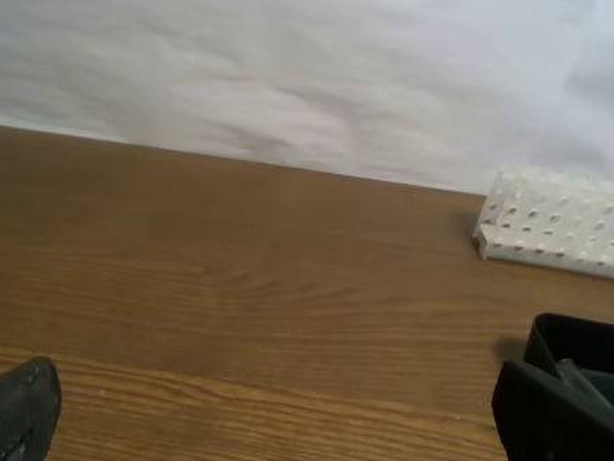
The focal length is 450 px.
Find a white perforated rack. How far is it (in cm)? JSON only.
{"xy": [569, 221], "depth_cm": 44.6}
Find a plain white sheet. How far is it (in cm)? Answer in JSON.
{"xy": [418, 77], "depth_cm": 56.6}
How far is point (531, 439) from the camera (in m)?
0.079
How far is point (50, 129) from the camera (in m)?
0.653
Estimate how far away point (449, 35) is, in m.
0.539
